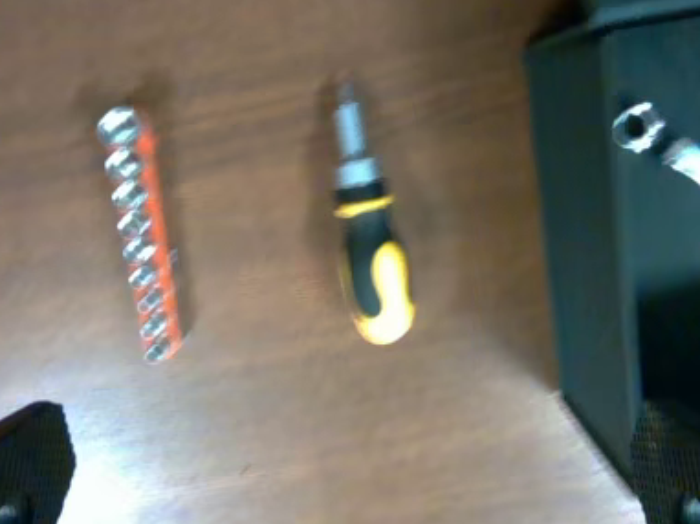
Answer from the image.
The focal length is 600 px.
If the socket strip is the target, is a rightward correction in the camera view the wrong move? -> yes
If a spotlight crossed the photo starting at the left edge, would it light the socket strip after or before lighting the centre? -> before
